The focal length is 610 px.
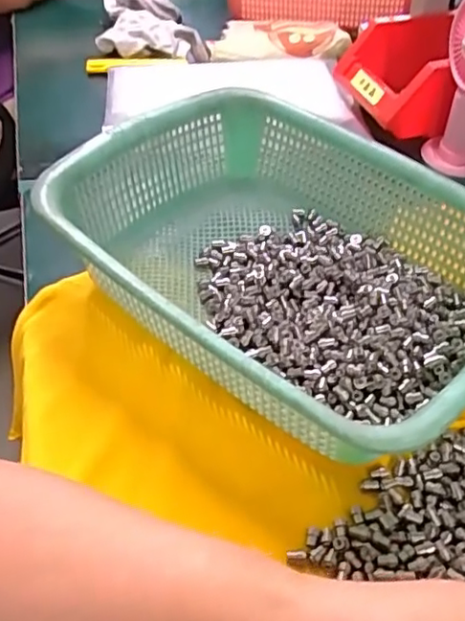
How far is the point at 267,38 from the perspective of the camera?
75.0cm

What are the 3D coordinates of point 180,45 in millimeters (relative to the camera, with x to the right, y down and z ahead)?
(-59, -310, 725)

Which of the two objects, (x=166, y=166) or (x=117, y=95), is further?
(x=117, y=95)

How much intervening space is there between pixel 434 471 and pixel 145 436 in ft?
0.55

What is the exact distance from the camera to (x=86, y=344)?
0.40 meters

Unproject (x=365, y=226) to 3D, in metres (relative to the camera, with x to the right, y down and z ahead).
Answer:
(0.104, -0.065, 0.467)

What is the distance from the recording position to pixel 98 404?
373 millimetres

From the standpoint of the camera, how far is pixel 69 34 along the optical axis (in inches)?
37.22

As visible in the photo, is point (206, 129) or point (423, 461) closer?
point (423, 461)

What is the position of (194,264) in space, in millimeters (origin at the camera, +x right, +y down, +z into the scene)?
(-27, -33, 451)

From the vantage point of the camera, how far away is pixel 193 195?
498 millimetres

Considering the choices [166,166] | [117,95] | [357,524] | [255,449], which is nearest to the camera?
[357,524]

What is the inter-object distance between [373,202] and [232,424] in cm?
20.4

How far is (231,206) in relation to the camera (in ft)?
1.64

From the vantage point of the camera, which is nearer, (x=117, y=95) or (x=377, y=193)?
(x=377, y=193)

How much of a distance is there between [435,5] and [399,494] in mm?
547

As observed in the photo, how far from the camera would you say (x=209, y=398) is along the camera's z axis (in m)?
0.38

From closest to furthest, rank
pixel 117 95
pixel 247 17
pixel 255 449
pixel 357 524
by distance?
pixel 357 524, pixel 255 449, pixel 117 95, pixel 247 17

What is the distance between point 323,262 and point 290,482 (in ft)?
0.55

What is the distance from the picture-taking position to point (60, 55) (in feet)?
3.11

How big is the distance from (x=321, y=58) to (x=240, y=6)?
153 millimetres

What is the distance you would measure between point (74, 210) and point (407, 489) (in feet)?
0.90

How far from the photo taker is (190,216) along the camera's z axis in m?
0.49
